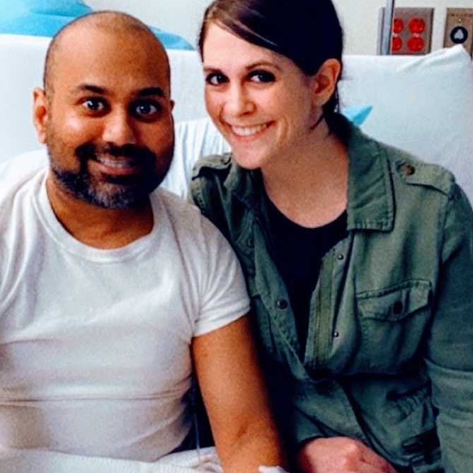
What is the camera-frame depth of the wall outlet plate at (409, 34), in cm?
206.8
